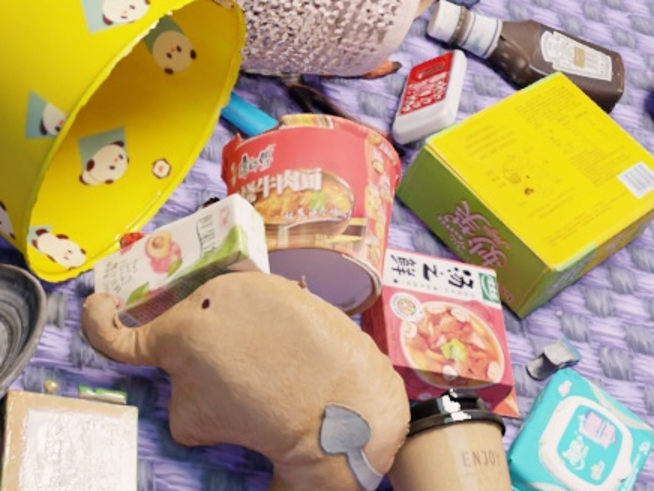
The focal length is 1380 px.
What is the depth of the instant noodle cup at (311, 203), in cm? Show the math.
Edges: (350, 120), (350, 316)
True size across the line of sight ≈ 14.5 cm
Size in the image = 316 - 120 = 196 px
Depth = focal length * true size / size in the image = 1380 * 14.5 / 196 = 102.1 cm
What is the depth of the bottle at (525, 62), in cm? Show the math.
Edges: (427, 28), (624, 81)
True size across the line of sight ≈ 19.8 cm
Size in the image = sqrt((624 - 427)^2 + (81 - 28)^2) = 204 px
Depth = focal length * true size / size in the image = 1380 * 19.8 / 204 = 133.9 cm
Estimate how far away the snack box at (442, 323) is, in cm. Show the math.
Edges: (417, 253), (417, 401)
True size across the line of sight ≈ 11.3 cm
Size in the image = 401 - 253 = 148 px
Depth = focal length * true size / size in the image = 1380 * 11.3 / 148 = 105.4 cm
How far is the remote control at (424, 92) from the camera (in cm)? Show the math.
Edges: (446, 52), (416, 143)
True size across the line of sight ≈ 8.4 cm
Size in the image = sqrt((446 - 416)^2 + (143 - 52)^2) = 96 px
Depth = focal length * true size / size in the image = 1380 * 8.4 / 96 = 120.8 cm
